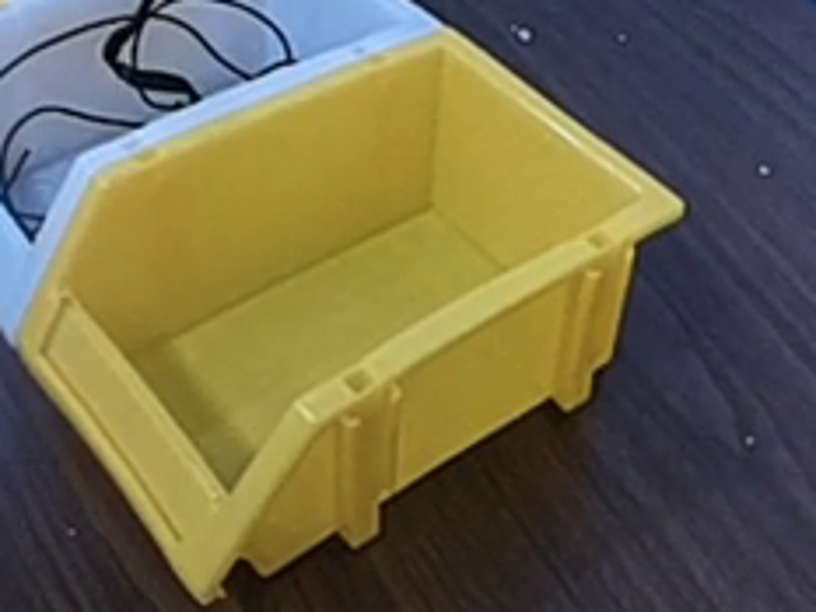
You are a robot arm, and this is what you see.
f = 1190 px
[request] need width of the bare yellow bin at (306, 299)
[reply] approx. 12.9 cm
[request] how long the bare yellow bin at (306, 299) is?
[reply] approx. 18.1 cm
